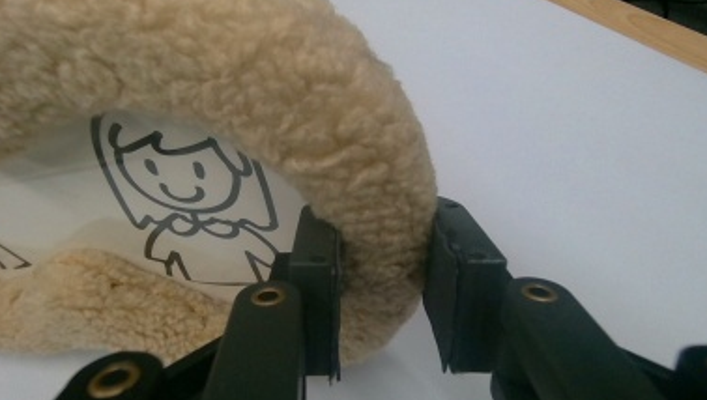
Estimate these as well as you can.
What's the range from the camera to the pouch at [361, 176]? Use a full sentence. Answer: The pouch at [361, 176] sits 75 mm from the camera.
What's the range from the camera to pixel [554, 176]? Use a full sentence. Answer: Pixel [554, 176] sits 199 mm from the camera.
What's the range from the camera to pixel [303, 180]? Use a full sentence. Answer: Pixel [303, 180] sits 75 mm from the camera.
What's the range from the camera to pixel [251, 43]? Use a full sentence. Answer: Pixel [251, 43] sits 60 mm from the camera.
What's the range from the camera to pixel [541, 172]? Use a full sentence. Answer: Pixel [541, 172] sits 200 mm from the camera.
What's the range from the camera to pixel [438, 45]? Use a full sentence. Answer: Pixel [438, 45] sits 255 mm from the camera.
